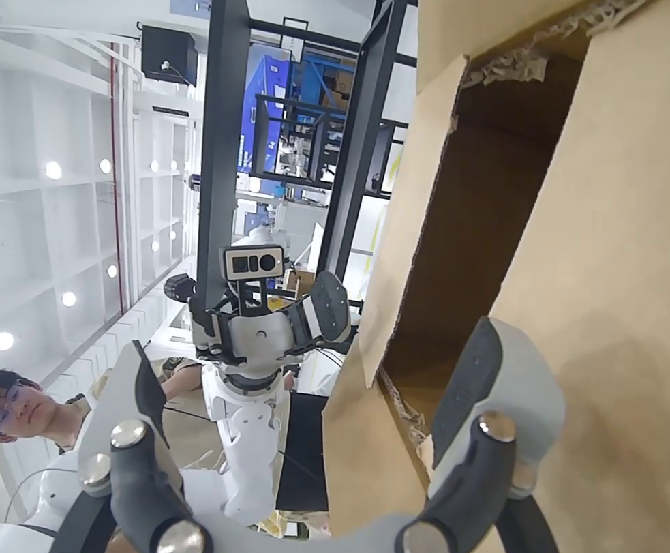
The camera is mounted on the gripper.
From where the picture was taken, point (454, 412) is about 3.2 in away.
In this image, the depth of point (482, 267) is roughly 12.1 in.
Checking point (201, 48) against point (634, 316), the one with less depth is point (634, 316).
